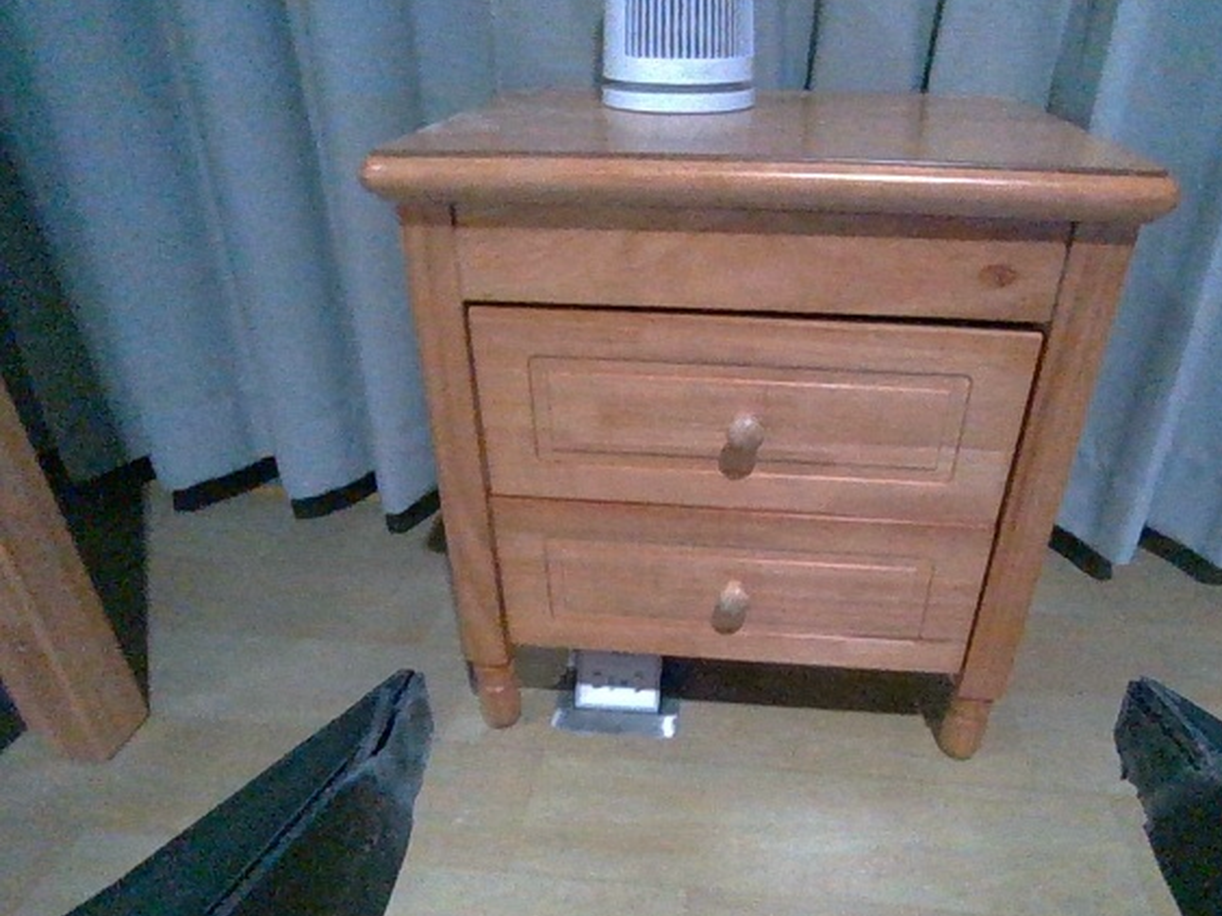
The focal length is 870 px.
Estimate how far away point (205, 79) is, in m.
0.739
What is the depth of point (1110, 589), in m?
0.984
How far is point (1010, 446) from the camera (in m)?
0.558
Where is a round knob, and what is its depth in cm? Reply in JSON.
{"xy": [743, 443], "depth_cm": 56.4}
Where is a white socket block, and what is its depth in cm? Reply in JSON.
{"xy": [619, 687], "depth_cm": 78.9}
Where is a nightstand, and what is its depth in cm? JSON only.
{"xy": [769, 176], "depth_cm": 46.2}
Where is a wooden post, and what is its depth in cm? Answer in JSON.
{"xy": [57, 626], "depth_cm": 64.6}
